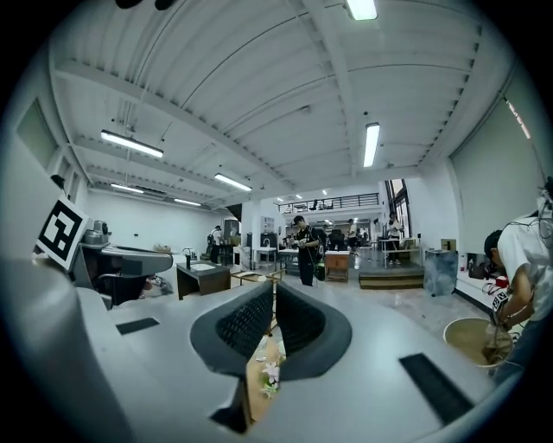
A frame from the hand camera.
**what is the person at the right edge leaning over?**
a large round bucket

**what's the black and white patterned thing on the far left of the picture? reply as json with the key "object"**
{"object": "square fiducial marker"}

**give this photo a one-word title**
workshop

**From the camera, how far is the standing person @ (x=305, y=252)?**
203 centimeters

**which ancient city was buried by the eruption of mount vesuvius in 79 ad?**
the roman city of pompeii was buried by the eruption.

